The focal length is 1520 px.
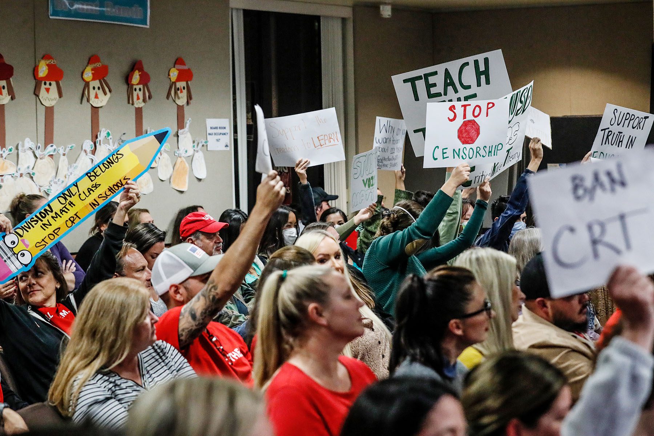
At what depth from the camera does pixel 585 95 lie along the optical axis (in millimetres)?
18797

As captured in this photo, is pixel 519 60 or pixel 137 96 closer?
pixel 137 96

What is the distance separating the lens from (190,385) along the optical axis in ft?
8.33

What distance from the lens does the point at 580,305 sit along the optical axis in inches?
206

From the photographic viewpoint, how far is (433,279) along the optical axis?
4.64 m

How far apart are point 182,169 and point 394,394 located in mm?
12552

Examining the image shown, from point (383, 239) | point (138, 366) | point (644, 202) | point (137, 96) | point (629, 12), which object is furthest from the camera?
point (629, 12)

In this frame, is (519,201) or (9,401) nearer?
(9,401)

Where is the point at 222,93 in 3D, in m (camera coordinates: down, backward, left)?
(-1.31, -16.06, 1.10)

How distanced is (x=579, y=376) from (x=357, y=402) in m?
1.81

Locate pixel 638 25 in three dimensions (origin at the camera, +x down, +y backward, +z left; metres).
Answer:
(-2.34, -18.50, -3.78)

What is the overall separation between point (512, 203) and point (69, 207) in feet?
10.6

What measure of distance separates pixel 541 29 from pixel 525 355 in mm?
15803

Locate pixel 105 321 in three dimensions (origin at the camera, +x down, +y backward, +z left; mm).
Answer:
(330, -4855, 705)

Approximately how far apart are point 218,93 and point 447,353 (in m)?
11.7

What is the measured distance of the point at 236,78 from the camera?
16.5 m

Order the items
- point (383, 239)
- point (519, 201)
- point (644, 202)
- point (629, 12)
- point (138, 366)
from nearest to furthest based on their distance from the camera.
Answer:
point (644, 202)
point (138, 366)
point (383, 239)
point (519, 201)
point (629, 12)

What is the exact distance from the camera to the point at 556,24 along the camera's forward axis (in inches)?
741

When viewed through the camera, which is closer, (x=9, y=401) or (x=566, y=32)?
(x=9, y=401)

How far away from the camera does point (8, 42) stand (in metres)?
13.2

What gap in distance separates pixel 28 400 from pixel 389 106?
12.9m

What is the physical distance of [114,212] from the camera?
37.2 ft

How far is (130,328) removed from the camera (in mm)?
4801
